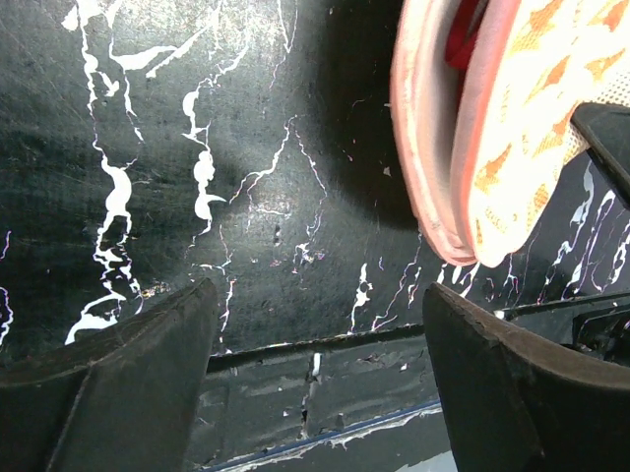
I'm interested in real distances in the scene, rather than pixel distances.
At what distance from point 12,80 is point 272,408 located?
0.19m

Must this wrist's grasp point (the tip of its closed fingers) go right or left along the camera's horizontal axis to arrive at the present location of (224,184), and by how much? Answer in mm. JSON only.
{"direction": "left", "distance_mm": 40}

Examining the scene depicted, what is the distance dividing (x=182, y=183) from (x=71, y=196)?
0.132 feet

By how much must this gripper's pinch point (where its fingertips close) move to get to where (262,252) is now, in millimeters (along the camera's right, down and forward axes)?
(-26, -11, 54)

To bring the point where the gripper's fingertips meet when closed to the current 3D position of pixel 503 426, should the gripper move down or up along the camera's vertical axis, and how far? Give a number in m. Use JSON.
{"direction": "down", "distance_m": 0.018}

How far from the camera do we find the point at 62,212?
156 mm

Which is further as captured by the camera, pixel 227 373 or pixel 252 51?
pixel 227 373

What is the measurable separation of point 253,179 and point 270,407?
132 mm

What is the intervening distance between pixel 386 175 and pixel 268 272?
0.265ft

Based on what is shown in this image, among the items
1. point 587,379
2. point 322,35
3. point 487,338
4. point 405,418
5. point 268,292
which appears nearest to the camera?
point 587,379

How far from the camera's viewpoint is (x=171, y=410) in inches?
4.24

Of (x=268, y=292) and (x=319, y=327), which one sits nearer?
(x=268, y=292)

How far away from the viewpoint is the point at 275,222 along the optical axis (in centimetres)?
20.2

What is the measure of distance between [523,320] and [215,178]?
0.948 ft

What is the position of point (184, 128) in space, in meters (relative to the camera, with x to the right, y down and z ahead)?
(-0.051, -0.042, 0.168)

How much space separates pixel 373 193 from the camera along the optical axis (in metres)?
0.23

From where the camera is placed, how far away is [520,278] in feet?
1.07

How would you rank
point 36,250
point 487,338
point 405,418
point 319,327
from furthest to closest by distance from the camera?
1. point 405,418
2. point 319,327
3. point 36,250
4. point 487,338

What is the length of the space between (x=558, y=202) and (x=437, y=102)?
198 millimetres

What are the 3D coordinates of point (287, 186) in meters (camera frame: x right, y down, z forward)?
(-0.012, -0.023, 0.199)

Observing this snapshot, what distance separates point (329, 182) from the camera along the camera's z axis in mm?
210

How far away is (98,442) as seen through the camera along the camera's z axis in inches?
2.90

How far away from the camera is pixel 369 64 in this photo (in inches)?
7.91

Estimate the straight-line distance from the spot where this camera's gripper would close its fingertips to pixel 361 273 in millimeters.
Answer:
94

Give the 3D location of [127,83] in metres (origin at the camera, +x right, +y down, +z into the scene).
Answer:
(-0.067, -0.055, 0.154)

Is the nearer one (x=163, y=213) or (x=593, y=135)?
(x=163, y=213)

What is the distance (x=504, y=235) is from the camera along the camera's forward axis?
223 mm
